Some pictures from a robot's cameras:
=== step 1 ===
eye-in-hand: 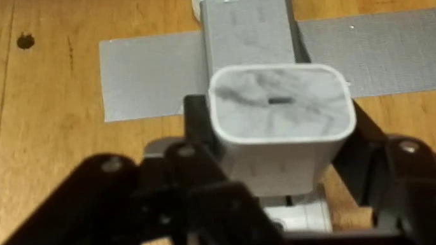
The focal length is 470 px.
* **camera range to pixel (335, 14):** 0.250m
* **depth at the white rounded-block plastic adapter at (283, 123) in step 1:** 0.140m
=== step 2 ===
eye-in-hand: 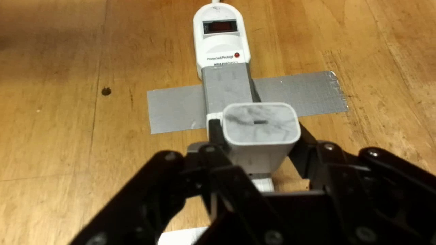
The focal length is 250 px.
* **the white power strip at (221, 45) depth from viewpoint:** 0.232m
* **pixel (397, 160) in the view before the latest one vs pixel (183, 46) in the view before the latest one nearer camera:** pixel (397, 160) in the view before the latest one
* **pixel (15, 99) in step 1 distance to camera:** 0.235m
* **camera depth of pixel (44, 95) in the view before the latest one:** 0.236m
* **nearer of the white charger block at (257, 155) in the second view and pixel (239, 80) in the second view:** the white charger block at (257, 155) in the second view
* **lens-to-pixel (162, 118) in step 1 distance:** 0.230m
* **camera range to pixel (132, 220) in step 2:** 0.080m
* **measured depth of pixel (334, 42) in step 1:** 0.243m
